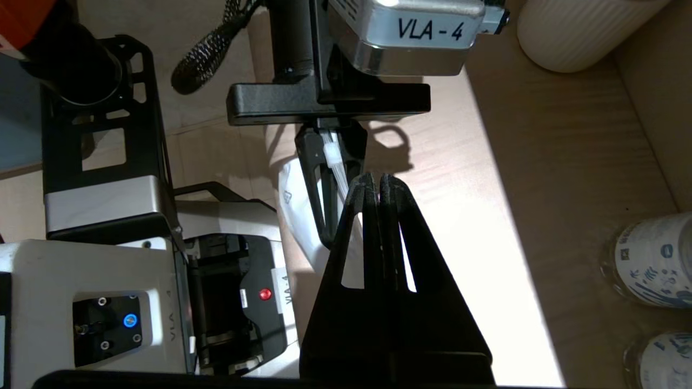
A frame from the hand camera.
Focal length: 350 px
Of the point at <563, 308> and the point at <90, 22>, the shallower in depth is the point at <563, 308>.
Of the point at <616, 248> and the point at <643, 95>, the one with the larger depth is the point at <643, 95>.
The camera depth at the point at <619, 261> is 27.9 cm.
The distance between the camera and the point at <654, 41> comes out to 30.9 cm.
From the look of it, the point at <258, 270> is 85.3 cm from the camera.
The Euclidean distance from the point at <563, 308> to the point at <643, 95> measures 21.6 cm.
